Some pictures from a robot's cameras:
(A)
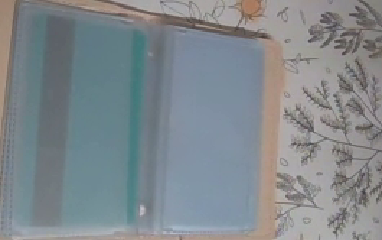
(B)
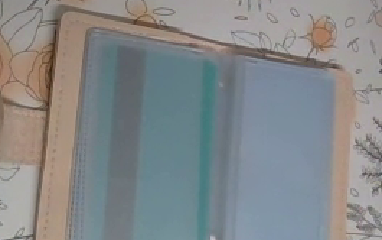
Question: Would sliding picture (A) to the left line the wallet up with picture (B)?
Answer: no

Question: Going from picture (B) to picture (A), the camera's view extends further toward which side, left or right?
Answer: right

